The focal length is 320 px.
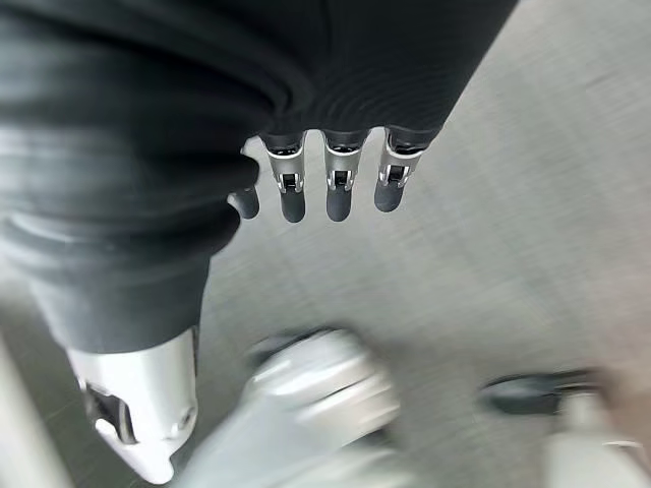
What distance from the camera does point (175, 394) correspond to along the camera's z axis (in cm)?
7.5

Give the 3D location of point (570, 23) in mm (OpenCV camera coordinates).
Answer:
(441, -402, 533)

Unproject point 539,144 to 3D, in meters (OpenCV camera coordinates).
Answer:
(0.385, -0.194, 0.537)

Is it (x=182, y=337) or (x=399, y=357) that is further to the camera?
(x=399, y=357)

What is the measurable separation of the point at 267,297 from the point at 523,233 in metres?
0.463

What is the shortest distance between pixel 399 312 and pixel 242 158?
21.65 inches

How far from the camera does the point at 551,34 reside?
53.6cm

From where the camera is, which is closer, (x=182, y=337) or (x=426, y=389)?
(x=182, y=337)

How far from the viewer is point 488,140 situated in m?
0.547

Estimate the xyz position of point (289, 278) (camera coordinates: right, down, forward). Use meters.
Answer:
(-0.039, 0.033, 0.602)

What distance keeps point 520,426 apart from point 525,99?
1.844ft

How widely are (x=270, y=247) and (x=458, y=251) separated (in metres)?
0.338

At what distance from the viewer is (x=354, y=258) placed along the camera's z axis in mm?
585

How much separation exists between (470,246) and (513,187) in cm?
11.9

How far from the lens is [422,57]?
68mm

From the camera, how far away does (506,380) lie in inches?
21.94

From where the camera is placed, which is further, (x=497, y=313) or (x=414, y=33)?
(x=497, y=313)

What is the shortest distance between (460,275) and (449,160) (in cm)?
20.2

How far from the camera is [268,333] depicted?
608 millimetres

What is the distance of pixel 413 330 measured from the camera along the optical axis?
1.882 feet

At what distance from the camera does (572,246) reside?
0.532 metres
